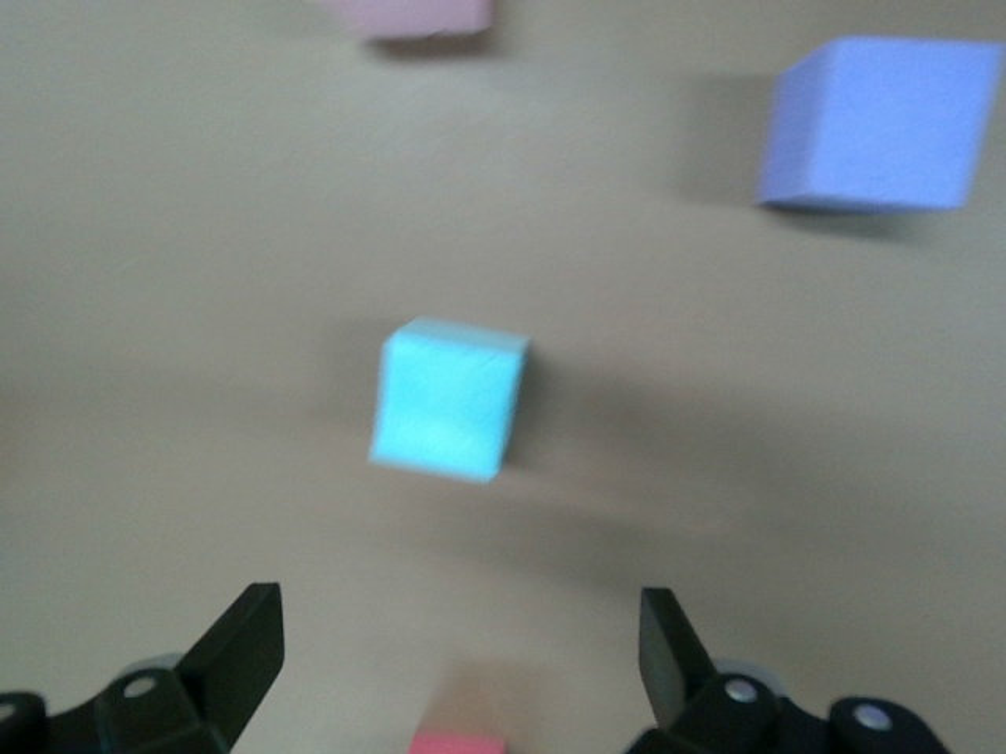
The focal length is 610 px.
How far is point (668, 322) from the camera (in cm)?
32.6
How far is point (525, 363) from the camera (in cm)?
34.0
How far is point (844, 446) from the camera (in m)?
0.329
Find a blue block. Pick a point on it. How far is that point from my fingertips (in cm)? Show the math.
Where the fingertips would meet: at (466, 600), depth: about 16.4 cm
Blue block: at (448, 373), depth: about 28.4 cm
Ahead = object depth - fingertip depth = 28.4 - 16.4 = 12.0 cm
Right of the fingertips: about -1.6 cm
Down from the fingertips: about -6.3 cm
Distance = sqrt(ahead^2 + right^2 + down^2) = sqrt(12.0^2 + (-1.6)^2 + (-6.3)^2) = 13.6 cm
